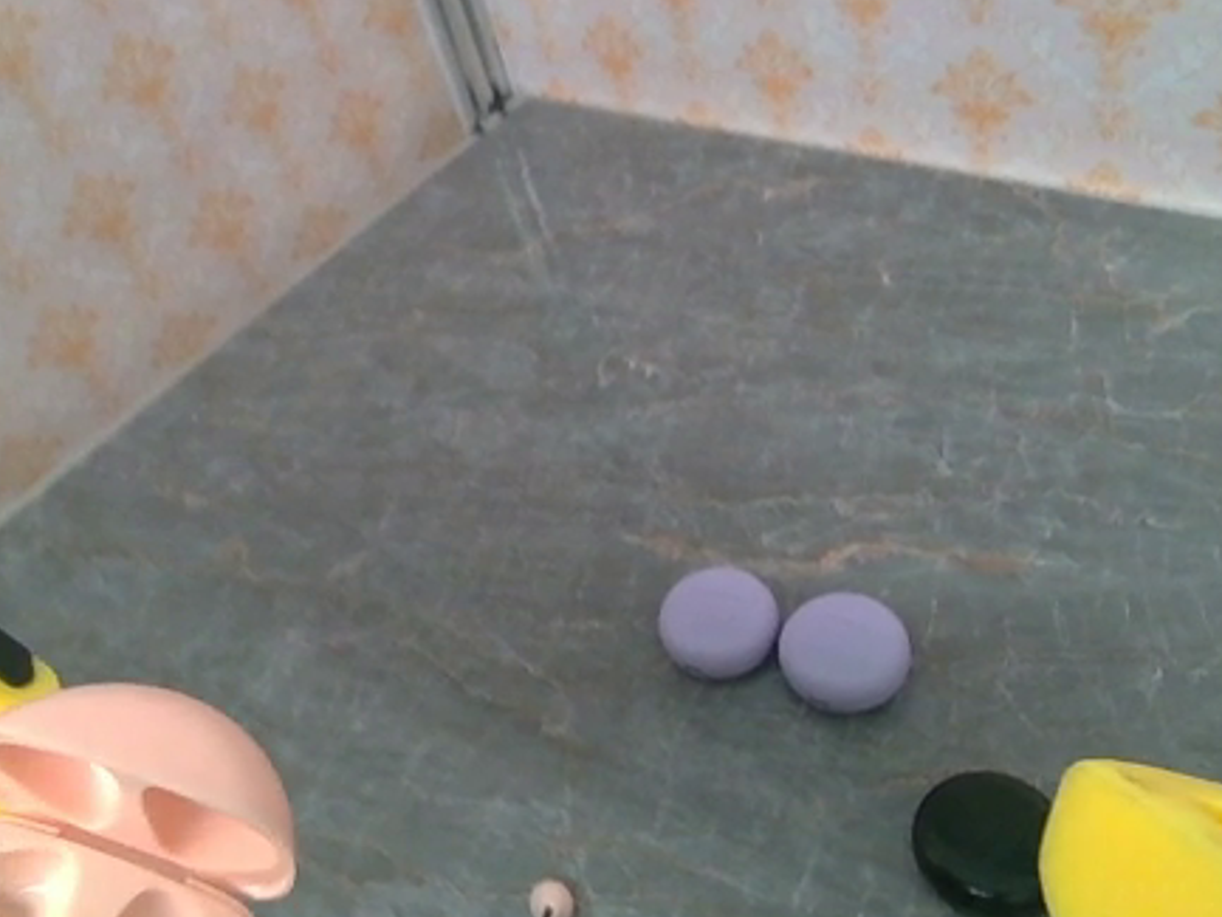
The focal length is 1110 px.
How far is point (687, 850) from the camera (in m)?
0.403
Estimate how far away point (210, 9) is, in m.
0.771
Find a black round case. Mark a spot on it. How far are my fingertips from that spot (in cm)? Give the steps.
Where the fingertips would meet: pixel (512, 812), depth ≈ 9.3 cm
Black round case: pixel (977, 845), depth ≈ 35.5 cm
Ahead = object depth - fingertip depth = 35.5 - 9.3 = 26.2 cm
Right of the fingertips ≈ 15.2 cm
Down from the fingertips ≈ 11.0 cm
Distance = √(ahead² + right² + down²) = √(26.2² + 15.2² + 11.0²) = 32.2 cm
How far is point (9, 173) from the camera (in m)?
0.710
